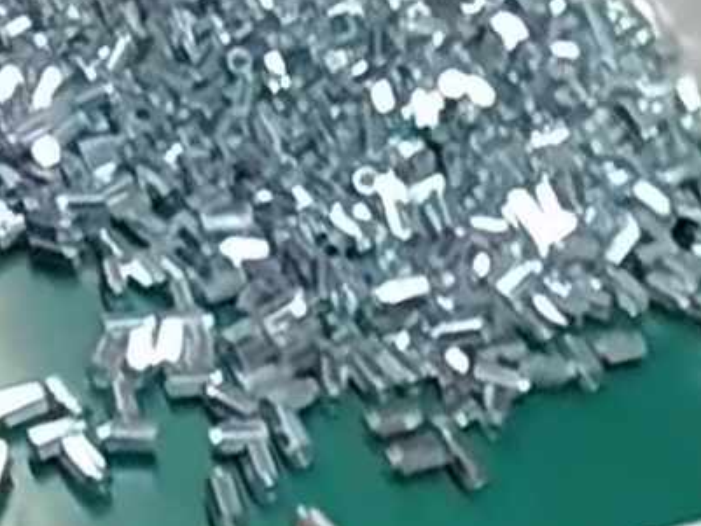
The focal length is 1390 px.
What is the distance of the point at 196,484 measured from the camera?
50.5 centimetres

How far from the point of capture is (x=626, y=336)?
596mm

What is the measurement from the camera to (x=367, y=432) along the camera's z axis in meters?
0.534

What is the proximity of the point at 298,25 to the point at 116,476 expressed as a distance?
0.996 ft

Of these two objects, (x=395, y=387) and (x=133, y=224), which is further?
(x=133, y=224)

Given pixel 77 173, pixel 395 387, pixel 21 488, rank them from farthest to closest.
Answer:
pixel 77 173
pixel 395 387
pixel 21 488

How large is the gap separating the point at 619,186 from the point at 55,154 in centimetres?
26.0

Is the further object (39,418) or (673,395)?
(673,395)

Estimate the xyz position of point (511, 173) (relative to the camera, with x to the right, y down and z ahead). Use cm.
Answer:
(7.2, -4.1, 64.8)

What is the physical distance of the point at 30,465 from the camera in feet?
1.662

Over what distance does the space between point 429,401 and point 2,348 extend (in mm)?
166

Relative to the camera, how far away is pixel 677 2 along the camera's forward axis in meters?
0.750

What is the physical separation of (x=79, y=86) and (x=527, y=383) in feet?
0.820

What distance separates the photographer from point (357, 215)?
618 mm

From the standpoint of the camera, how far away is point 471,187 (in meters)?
0.636

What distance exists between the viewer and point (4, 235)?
0.593 m

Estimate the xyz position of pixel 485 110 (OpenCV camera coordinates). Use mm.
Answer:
(64, -73, 679)

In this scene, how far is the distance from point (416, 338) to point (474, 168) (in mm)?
108

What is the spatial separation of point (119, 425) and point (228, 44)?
0.819ft

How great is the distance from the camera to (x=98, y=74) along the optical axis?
65.7 centimetres

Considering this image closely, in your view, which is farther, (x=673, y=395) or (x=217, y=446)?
(x=673, y=395)

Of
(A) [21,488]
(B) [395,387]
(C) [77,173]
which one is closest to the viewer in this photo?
(A) [21,488]

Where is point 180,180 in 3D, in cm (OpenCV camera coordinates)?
(-7.9, -3.8, 65.0)
